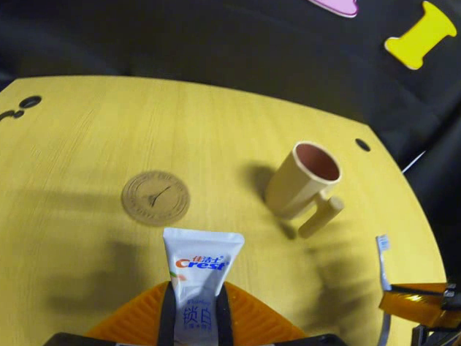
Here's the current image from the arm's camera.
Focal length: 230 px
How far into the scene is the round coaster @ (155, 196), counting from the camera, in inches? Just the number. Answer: 12.6
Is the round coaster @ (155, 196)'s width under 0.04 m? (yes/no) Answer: no
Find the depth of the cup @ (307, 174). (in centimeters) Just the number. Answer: 24.7
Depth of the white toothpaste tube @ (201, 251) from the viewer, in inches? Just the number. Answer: 5.2
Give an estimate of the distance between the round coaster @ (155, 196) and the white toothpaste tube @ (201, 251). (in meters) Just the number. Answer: 0.199
